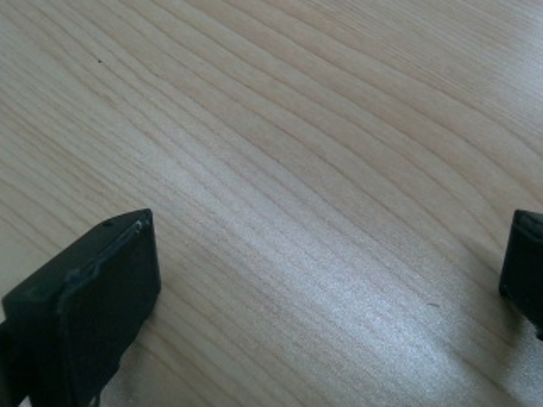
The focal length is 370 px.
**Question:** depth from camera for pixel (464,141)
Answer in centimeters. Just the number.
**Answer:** 11.6

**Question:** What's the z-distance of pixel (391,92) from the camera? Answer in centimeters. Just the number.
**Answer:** 12.7

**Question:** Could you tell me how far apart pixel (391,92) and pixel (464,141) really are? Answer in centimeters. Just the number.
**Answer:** 3.0

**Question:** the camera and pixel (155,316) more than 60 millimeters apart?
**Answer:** yes

